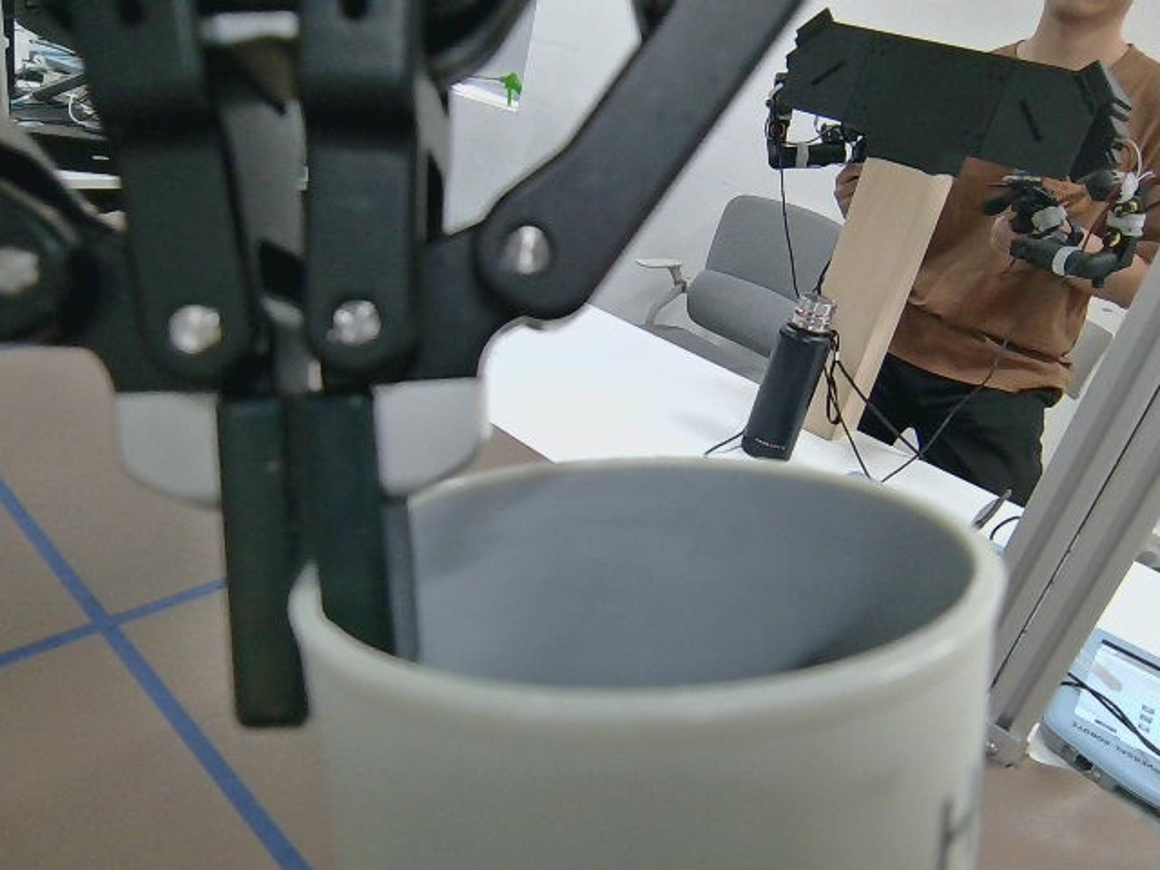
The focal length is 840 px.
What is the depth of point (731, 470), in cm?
16.9
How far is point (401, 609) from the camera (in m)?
0.121
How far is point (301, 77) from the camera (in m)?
0.106
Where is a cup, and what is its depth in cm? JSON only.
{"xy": [691, 762], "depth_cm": 8.2}
